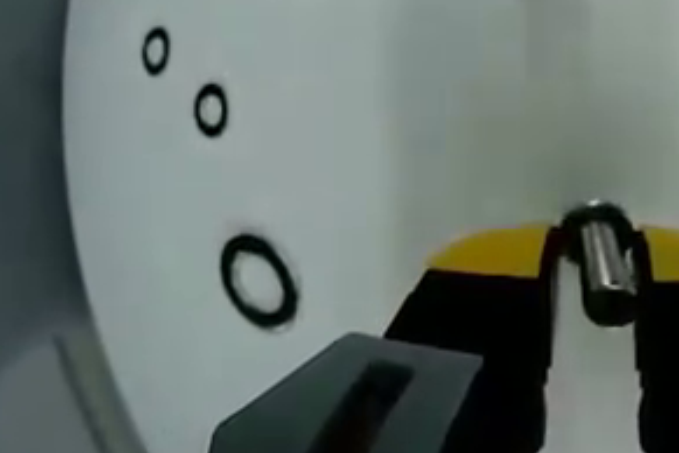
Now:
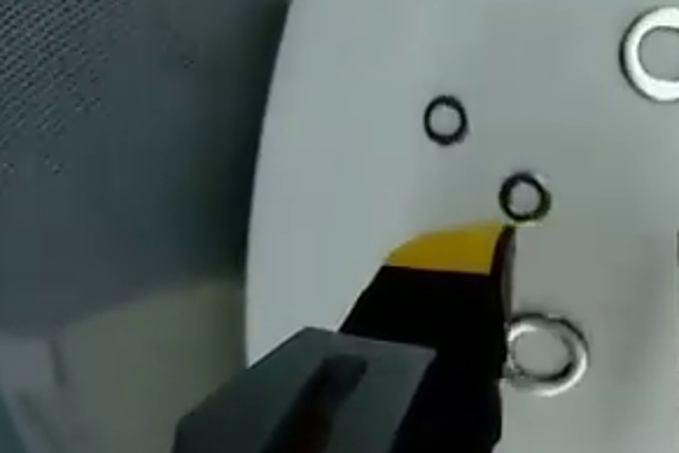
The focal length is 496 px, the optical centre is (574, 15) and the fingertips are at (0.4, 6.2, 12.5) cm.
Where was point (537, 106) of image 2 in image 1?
[214, 13]
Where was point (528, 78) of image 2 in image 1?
out of view
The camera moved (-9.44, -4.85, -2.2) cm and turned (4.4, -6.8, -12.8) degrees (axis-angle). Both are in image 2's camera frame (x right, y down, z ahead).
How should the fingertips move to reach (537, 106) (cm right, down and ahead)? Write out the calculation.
Match in image 1: (214, 13)
Lens distortion: too large to triangulate
Estimated depth: about 17.9 cm
Right of the camera = (x - centre x) * depth / focal length = (537 - 574) * 17.9 / 496 = -1.3 cm
Down from the camera = (y - centre y) * depth / focal length = (106 - 15) * 17.9 / 496 = 3.3 cm
Offset = (right, down, depth) - fingertips = (-1.3, 3.3, 17.9) - (0.4, 6.2, 12.5) = (-1.7, -2.9, 5.4) cm
Is that point where the fingertips would close? no
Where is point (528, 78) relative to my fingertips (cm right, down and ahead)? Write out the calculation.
Match in image 1: out of view, so can't triangulate
Estimated depth: about 18.2 cm
Right of the camera = (x - centre x) * depth / focal length = (528 - 574) * 18.2 / 496 = -1.7 cm
Down from the camera = (y - centre y) * depth / focal length = (78 - 15) * 18.2 / 496 = 2.3 cm
Offset = (right, down, depth) - fingertips = (-1.7, 2.3, 18.2) - (0.4, 6.2, 12.5) = (-2.1, -3.9, 5.7) cm
Is that point where the fingertips would close? no
